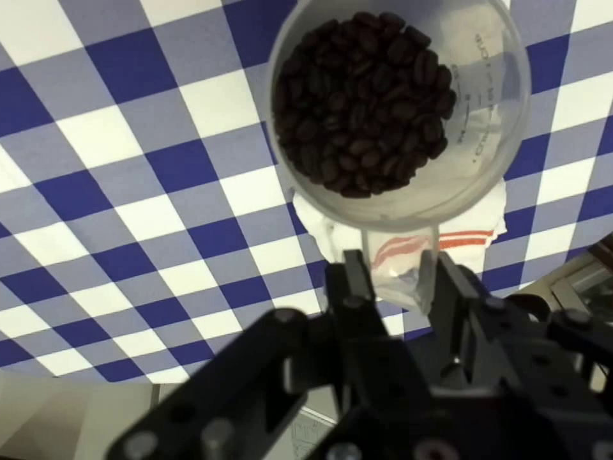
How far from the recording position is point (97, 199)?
1.175 feet

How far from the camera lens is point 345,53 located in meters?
0.174

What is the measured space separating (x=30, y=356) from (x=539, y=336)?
505 mm

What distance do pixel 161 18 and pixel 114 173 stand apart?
12.1cm

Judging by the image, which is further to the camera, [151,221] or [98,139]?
[151,221]

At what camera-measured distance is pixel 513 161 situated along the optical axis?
1.257 ft

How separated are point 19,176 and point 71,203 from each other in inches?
1.51

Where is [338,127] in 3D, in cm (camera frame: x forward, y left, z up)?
(17.4, -1.2, 3.8)

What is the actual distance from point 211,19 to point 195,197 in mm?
137

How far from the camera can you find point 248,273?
0.434 meters

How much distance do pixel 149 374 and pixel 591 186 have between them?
48.6 centimetres

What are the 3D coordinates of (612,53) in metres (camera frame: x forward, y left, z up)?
(0.326, -0.213, 0.123)

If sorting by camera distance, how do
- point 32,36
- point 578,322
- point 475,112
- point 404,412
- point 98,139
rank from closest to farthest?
1. point 404,412
2. point 578,322
3. point 475,112
4. point 32,36
5. point 98,139

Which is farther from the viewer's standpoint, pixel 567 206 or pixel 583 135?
pixel 567 206

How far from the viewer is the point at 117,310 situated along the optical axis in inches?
17.67

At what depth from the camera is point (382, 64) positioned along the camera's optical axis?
0.565ft

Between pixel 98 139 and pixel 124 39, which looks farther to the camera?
pixel 98 139

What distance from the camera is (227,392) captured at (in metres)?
0.094

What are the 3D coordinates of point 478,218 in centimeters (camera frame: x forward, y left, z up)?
(37.4, -13.7, 0.9)

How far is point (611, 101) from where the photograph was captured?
353mm

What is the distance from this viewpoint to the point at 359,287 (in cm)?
14.1

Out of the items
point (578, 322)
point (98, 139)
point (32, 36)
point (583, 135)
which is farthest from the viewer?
point (583, 135)

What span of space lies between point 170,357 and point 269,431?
436mm
